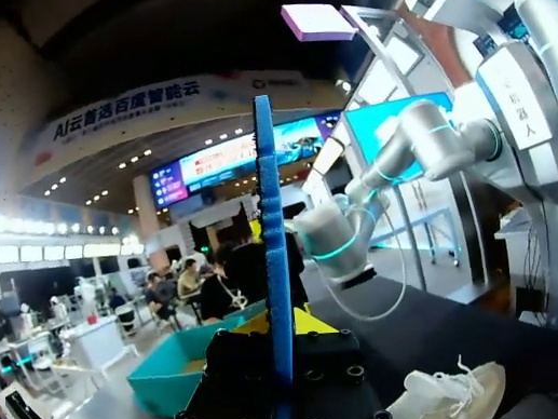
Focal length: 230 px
**the spot at (133, 256) vs the spot at (327, 241), which is further away
Return JSON.**
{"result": "spot at (133, 256)"}

**What distance is the spot at (386, 354) from the camera at, in metres? Return JSON.**
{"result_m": 0.43}

**Which of the spot at (299, 82) and the spot at (118, 305) is the camera farther from? Return JSON.**
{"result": "spot at (299, 82)"}

**How far into the scene is the spot at (212, 198), counting from the camera, in metres? Return JSON.**
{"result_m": 6.15}

**What's the camera depth reading for the spot at (104, 171), in metres? Return JSON.**
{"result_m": 4.99}

